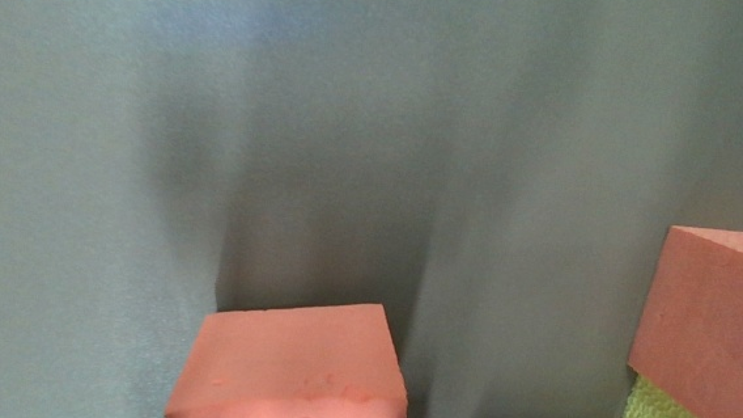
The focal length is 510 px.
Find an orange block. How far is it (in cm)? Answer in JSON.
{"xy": [688, 338], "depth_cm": 18.7}
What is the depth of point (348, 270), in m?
0.188
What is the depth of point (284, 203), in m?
0.177
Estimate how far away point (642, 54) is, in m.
0.174
